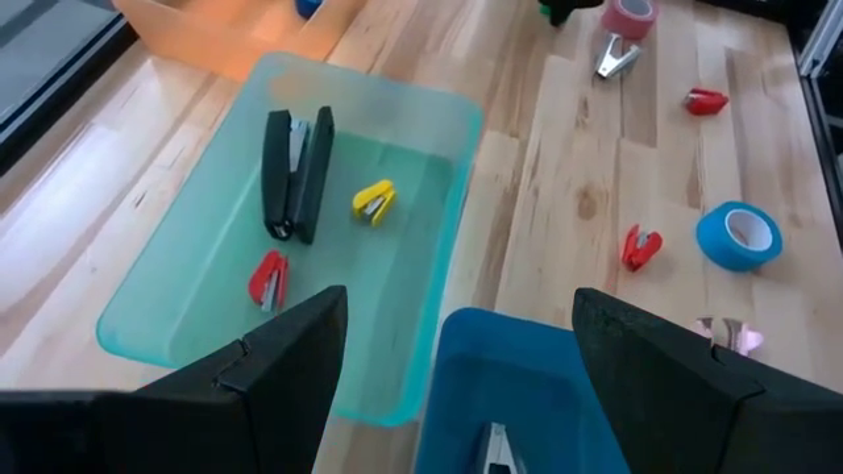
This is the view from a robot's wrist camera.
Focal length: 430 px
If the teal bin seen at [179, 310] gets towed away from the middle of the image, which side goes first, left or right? left
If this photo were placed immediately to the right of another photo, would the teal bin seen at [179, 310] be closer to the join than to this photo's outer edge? yes
